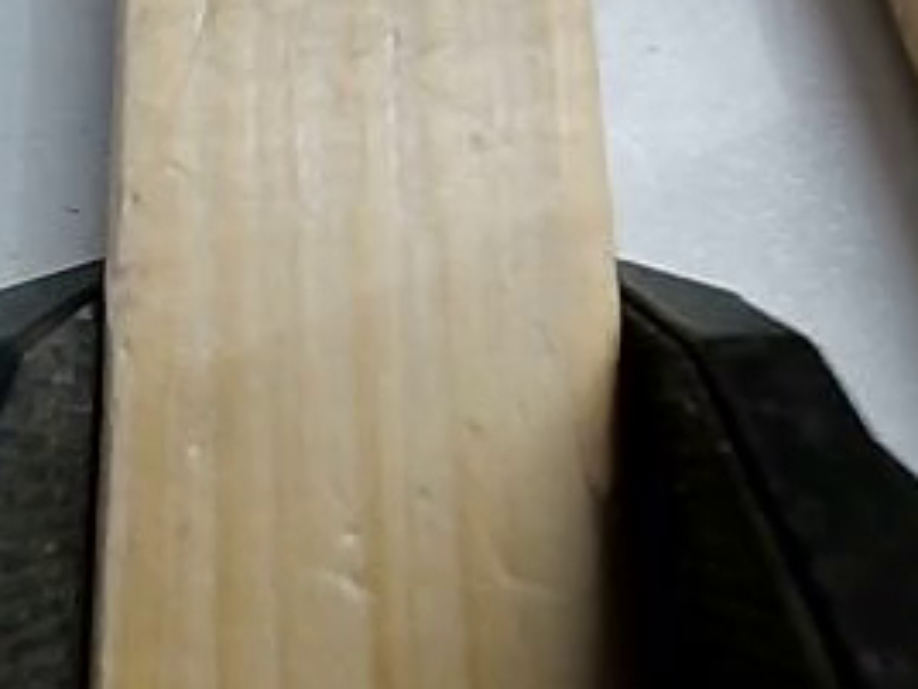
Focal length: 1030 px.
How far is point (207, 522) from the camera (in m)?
0.08
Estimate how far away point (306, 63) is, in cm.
8.6
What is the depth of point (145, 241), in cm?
8.2
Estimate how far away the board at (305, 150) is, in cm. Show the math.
Real size ≈ 3.9 cm
Edge pixels: (118, 150), (601, 150)
Size in the image = 601 - 118 = 483 px
Depth = focal length · real size / size in the image = 1030 · 3.9 / 483 = 8.3 cm
